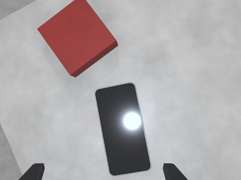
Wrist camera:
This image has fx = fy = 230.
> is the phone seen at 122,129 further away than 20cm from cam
Yes.
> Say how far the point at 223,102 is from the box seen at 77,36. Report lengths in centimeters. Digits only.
27
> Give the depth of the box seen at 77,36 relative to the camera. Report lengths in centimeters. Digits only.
39
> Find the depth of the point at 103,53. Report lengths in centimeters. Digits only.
40
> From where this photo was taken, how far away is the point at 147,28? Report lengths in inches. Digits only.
16
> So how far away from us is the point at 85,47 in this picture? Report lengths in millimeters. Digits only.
384
